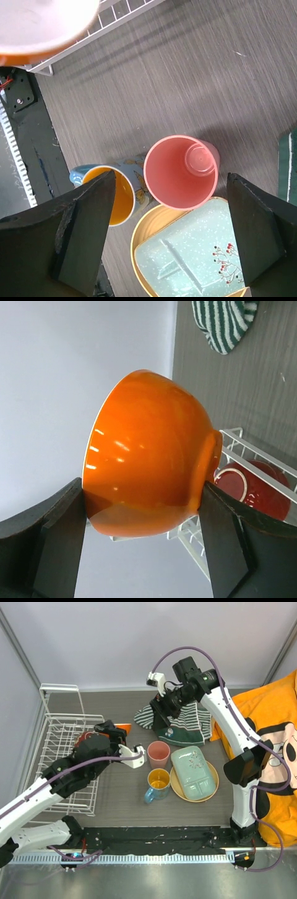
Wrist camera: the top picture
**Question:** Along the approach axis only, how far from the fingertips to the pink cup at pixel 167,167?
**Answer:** About 0.114 m

